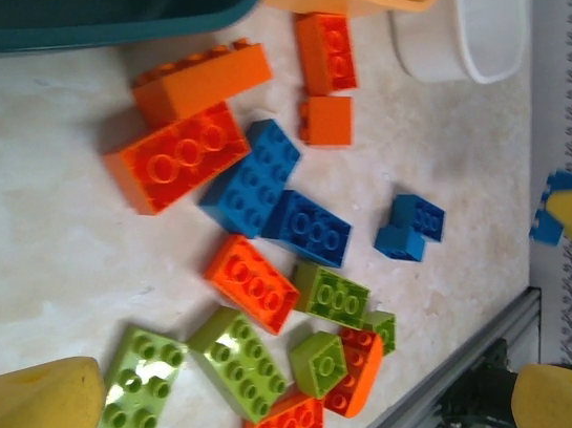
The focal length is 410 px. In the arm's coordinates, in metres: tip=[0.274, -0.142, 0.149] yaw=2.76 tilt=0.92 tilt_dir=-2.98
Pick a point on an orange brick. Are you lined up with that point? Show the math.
Orange brick: at (176, 90)
Going straight down, the gripper lands at: (82, 301)
Gap right in the image ≈ 0.027 m
Gap up in the image ≈ 0.093 m
Image right, in the arm's axes = (cos(yaw), sin(yaw)) = (cos(2.76), sin(2.76)) = (-0.928, 0.372)
Image up, in the arm's axes = (-sin(yaw), cos(yaw)) = (-0.372, -0.928)
Move = gap right · image right + gap up · image up = 0.027 · (-0.928, 0.372) + 0.093 · (-0.372, -0.928) = (-0.060, -0.076) m
New position = tip + move = (0.274, -0.142) + (-0.060, -0.076) = (0.214, -0.218) m
Length of the move = √((-0.060)² + (-0.076)²) = 0.097 m
Lined up (within 0.02 m)? 0.097 ≥ 0.02, so no
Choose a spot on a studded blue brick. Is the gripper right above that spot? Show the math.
Studded blue brick: at (241, 198)
Going straight down, the gripper lands at: (82, 301)
Gap right in the image ≈ 0.072 m
Gap up in the image ≈ 0.048 m
Image right, in the arm's axes = (cos(yaw), sin(yaw)) = (cos(2.76), sin(2.76)) = (-0.928, 0.372)
Image up, in the arm's axes = (-sin(yaw), cos(yaw)) = (-0.372, -0.928)
Move = gap right · image right + gap up · image up = 0.072 · (-0.928, 0.372) + 0.048 · (-0.372, -0.928) = (-0.085, -0.018) m
New position = tip + move = (0.274, -0.142) + (-0.085, -0.018) = (0.189, -0.160) m
Length of the move = √((-0.085)² + (-0.018)²) = 0.087 m
Lined up (within 0.02 m)? 0.087 ≥ 0.02, so no
